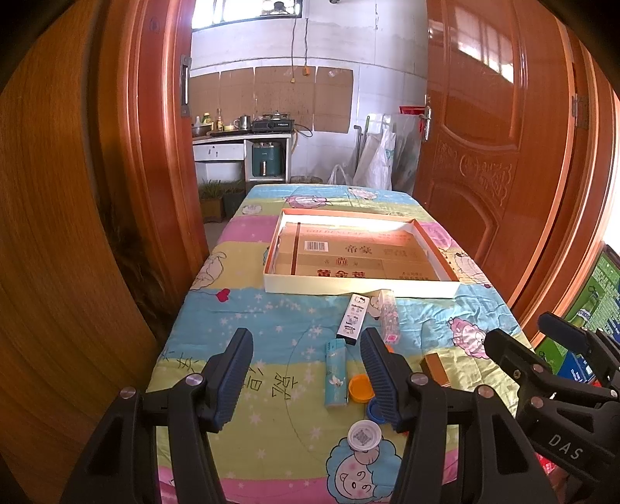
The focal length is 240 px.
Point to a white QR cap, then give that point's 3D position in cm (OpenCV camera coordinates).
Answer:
(363, 435), at (5.1, 15.1, 17.7)

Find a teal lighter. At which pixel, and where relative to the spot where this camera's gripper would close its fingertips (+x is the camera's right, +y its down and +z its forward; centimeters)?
(335, 374), offset (2.8, 7.0, 9.4)

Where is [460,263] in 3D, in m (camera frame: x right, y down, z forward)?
(0.316, -0.015, 0.420)

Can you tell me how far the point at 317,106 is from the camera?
70.48 inches

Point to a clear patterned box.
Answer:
(390,316)

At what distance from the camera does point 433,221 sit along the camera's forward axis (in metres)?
0.581

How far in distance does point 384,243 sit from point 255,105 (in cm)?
206.4

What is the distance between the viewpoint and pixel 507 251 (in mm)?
539

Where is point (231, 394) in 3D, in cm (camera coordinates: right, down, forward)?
(-2.9, 4.7, 7.8)

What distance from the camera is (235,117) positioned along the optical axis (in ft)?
5.947

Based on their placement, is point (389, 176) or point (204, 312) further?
point (389, 176)

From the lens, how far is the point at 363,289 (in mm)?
325

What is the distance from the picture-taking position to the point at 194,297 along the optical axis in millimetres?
313

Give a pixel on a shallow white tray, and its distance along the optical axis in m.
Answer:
(360, 288), 0.324 m

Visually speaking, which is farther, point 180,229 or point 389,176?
point 389,176

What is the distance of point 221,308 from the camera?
0.302 m

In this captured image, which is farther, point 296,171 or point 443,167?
point 296,171

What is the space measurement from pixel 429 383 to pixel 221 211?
2064 mm

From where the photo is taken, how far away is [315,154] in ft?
6.640

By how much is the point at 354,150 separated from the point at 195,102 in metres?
1.644

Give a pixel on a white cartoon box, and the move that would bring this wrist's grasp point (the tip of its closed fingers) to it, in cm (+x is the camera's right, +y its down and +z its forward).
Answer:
(353, 319), offset (5.6, 2.5, 15.8)

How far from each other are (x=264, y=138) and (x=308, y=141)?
0.482 m
